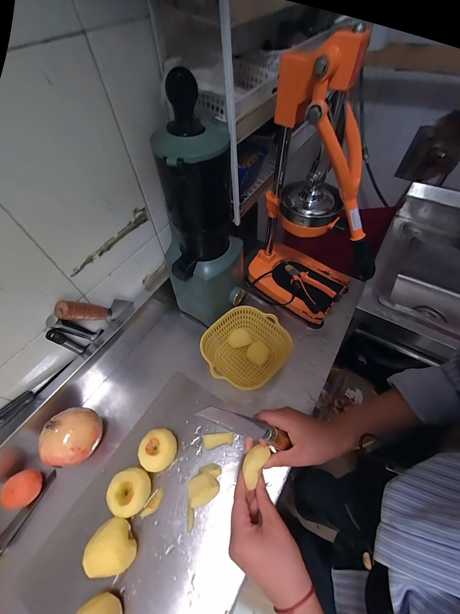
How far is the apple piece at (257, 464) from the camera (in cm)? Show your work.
Edges: (266, 445), (247, 489)
Actual span ≈ 6.3 cm
Span in pixels = sqrt((266 - 247)^2 + (489 - 445)^2) = 48 px
Focal length ≈ 240 px
Distance = focal length * actual span / span in pixels = 240 * 6.3 / 48 = 31.5 cm
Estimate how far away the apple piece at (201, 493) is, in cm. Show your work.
Edges: (203, 473), (203, 506)
Actual span ≈ 5.7 cm
Span in pixels = 506 - 473 = 33 px
Distance = focal length * actual span / span in pixels = 240 * 5.7 / 33 = 41.5 cm
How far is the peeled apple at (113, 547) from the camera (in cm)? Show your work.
Edges: (112, 517), (112, 577)
Actual span ≈ 9.1 cm
Span in pixels = 577 - 517 = 60 px
Distance = focal length * actual span / span in pixels = 240 * 9.1 / 60 = 36.4 cm
